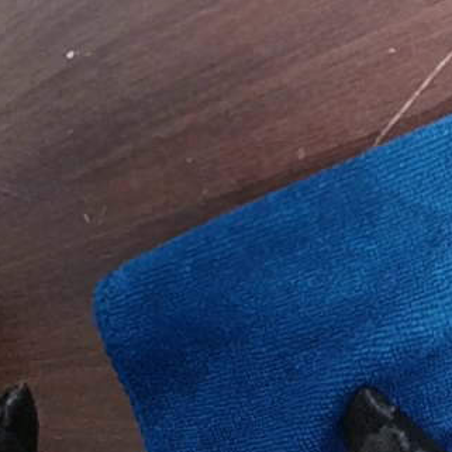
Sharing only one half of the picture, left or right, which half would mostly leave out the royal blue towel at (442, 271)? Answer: Left
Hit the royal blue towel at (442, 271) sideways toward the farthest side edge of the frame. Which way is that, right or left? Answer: Left
